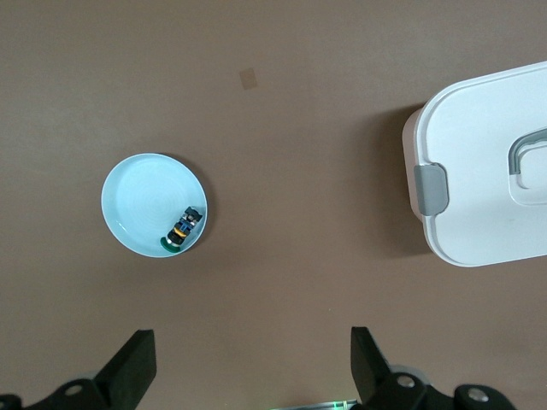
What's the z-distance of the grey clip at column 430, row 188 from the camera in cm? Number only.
40.8

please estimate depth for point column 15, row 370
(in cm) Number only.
68.3

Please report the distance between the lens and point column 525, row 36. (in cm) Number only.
50.2

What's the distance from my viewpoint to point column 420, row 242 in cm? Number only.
58.5

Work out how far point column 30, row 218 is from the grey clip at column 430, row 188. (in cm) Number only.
67.2

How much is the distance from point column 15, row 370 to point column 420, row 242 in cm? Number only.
84.7

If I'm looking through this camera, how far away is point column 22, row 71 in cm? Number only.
54.2

